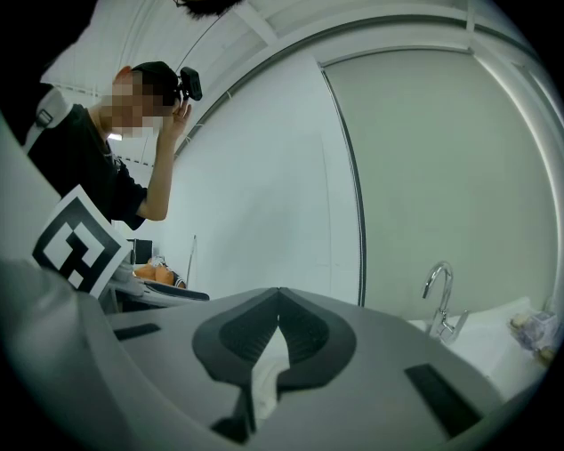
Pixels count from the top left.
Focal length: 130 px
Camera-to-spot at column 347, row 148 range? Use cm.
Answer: 47.4 cm from the camera.
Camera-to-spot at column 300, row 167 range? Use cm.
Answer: 56.5 cm from the camera.
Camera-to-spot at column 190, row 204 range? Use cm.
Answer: 119.9 cm from the camera.
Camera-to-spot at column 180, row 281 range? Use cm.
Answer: 115.1 cm from the camera.
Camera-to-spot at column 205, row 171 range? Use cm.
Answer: 109.4 cm from the camera.
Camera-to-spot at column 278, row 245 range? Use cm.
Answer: 58.5 cm from the camera.
